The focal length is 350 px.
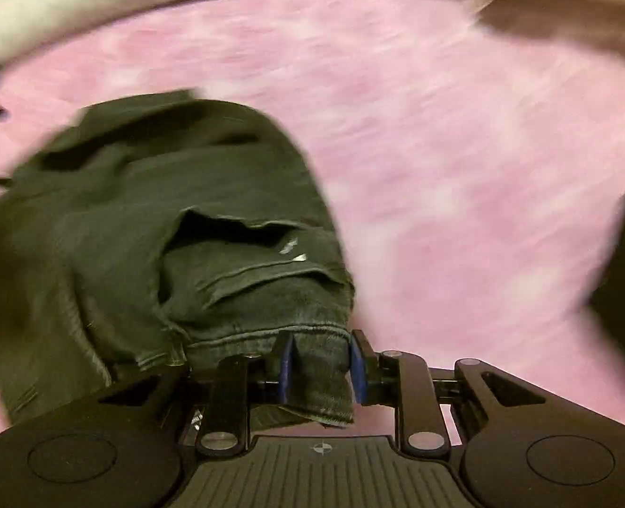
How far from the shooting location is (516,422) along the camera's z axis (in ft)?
0.20

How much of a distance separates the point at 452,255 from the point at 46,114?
0.65m

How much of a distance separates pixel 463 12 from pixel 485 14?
0.159 ft

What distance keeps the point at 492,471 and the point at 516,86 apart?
1.737 ft

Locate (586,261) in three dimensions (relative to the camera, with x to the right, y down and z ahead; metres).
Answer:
(0.318, 0.008, 0.327)

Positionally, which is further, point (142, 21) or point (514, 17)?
point (142, 21)

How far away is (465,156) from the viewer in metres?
0.38

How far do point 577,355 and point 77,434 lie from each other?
0.41 m

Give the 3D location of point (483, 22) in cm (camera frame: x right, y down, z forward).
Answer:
(27.5, -37.6, 44.0)

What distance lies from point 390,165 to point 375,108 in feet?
0.28

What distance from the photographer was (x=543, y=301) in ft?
1.04

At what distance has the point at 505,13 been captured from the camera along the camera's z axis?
412mm

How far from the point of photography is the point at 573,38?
15.45 inches

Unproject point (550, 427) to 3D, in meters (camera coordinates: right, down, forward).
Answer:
(0.049, 0.036, 0.055)

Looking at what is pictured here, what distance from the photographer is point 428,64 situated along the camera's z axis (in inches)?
16.97

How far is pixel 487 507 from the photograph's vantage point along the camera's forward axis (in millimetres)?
41

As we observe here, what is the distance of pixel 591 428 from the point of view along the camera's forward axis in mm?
51

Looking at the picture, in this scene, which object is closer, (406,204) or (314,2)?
(406,204)

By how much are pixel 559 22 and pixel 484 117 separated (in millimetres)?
265

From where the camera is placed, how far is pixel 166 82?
44.5cm

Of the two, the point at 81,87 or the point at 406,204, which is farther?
the point at 81,87
